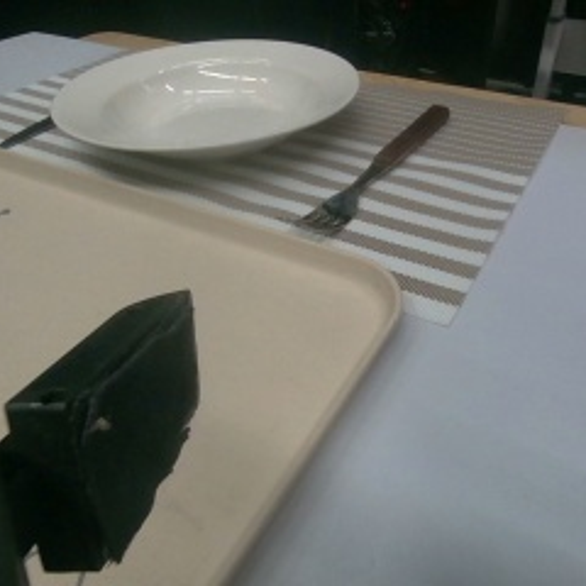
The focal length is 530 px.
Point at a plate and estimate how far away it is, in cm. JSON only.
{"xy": [198, 101], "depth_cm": 42.9}
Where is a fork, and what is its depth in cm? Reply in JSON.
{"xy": [330, 216], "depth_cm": 30.8}
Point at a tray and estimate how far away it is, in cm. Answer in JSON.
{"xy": [3, 247], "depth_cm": 28.6}
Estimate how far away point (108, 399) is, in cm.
6.5
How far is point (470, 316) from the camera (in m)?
0.24
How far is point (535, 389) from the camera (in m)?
0.21
